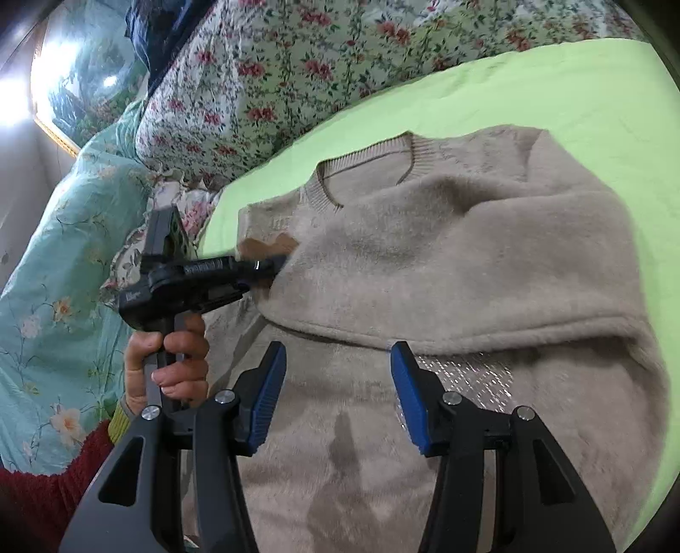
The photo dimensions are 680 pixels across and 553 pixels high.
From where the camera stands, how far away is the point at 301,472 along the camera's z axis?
0.154 m

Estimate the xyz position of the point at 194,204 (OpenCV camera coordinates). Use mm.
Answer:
(-368, -195, 577)

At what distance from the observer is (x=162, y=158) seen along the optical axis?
544mm

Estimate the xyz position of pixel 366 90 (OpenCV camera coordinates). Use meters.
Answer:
(0.048, -0.318, 0.351)

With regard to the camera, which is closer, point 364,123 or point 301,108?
point 364,123

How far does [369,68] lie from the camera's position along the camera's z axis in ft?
1.024

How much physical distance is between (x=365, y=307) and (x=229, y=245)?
0.349m

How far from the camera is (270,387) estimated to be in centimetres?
8.9

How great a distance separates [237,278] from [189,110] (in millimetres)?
453

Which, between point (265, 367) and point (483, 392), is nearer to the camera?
point (265, 367)

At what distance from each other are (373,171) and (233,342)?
25.2 cm

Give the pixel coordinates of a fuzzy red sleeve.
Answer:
(47, 489)

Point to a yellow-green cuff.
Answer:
(119,419)

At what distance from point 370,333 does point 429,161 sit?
17.4cm

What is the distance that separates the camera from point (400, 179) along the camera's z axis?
0.792 feet

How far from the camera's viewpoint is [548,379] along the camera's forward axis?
0.092 m

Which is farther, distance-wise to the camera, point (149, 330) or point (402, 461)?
point (149, 330)

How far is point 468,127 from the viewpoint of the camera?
0.705ft

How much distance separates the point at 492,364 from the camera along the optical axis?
122 millimetres
